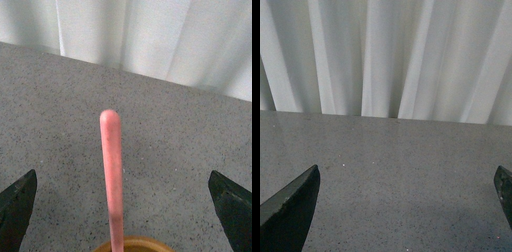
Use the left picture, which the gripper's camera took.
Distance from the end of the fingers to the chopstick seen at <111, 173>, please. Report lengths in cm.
1.1 centimeters
